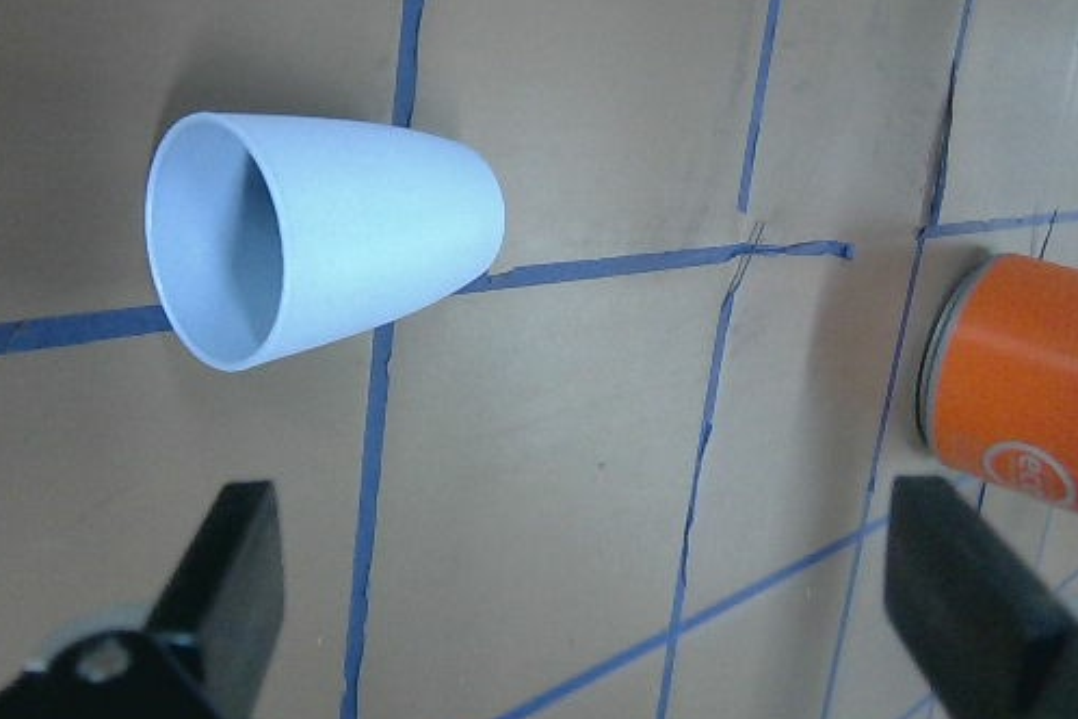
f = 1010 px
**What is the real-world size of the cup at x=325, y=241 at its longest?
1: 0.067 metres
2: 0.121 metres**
2

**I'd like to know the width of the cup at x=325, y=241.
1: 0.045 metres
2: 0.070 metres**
2

